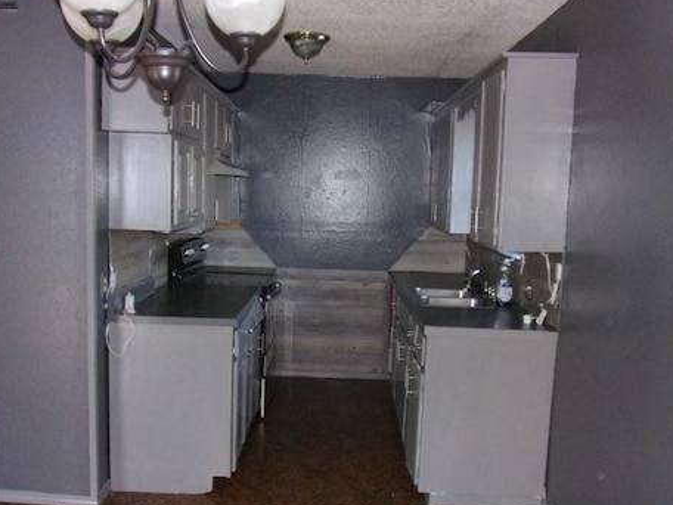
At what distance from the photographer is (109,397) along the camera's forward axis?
3.51 metres

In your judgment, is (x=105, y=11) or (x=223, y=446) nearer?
(x=105, y=11)

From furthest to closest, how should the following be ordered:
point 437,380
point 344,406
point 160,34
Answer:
point 344,406 > point 160,34 > point 437,380

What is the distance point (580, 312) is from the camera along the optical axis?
10.2 ft

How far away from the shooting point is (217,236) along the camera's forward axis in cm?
591

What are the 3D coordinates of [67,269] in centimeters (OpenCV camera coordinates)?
(-128, 8, 328)

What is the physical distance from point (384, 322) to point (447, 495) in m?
2.45

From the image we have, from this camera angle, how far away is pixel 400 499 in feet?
11.8

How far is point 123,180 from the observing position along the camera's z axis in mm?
3496

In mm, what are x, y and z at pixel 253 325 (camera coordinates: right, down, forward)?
(-520, 456, 4334)

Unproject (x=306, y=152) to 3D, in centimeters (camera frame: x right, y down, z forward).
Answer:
(-25, -81, 579)

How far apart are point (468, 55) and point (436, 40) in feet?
1.71

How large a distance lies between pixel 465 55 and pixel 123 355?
9.63ft

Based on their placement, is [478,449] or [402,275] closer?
[478,449]

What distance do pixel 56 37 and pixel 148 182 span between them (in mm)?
771

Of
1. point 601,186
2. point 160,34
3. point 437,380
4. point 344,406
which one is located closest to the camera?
point 601,186

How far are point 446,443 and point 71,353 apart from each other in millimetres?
1897

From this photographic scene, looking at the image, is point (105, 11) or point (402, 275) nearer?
point (105, 11)

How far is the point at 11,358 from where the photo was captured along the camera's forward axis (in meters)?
3.31

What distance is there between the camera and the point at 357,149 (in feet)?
19.0

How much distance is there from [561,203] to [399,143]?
2.58 metres

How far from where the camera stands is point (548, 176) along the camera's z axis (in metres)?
3.35

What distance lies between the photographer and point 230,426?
140 inches
